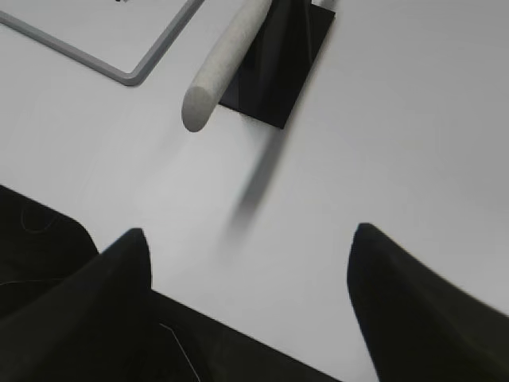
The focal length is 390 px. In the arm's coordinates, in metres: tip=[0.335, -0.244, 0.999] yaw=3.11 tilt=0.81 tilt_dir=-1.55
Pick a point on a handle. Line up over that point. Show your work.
Handle: pixel (215, 76)
Spot straight below the gripper: (264, 304)
Gap right in the picture ≈ -0.024 m
Gap up in the picture ≈ 0.119 m
Picture right, in the arm's axes = (cos(yaw), sin(yaw)) = (cos(3.11), sin(3.11)) = (-1.000, 0.032)
Picture up, in the arm's axes = (-sin(yaw), cos(yaw)) = (-0.032, -1.000)
Move = gap right × picture right + gap up × picture up = -0.024 × (-1.000, 0.032) + 0.119 × (-0.032, -1.000) = (0.020, -0.120) m
New position = tip + move = (0.335, -0.244) + (0.020, -0.120) = (0.355, -0.364) m
Length of the move = √(0.020² + (-0.120)²) = 0.122 m
Lined up already (within 0.02 m)? 0.122 ≥ 0.02, so no
